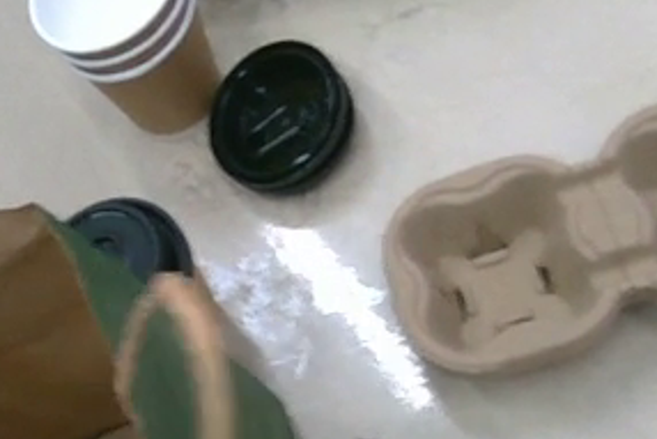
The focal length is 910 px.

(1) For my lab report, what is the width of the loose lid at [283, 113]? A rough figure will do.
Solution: 87 mm
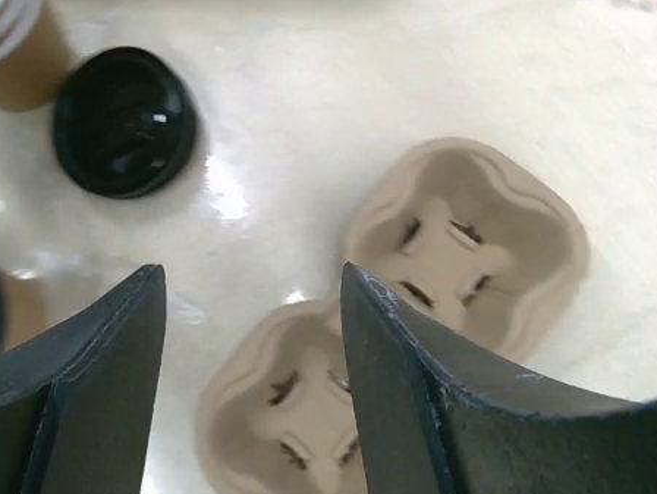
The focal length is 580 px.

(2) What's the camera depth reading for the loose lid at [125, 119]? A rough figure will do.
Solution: 354 mm
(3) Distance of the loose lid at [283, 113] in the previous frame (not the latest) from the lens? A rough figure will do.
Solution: 548 mm
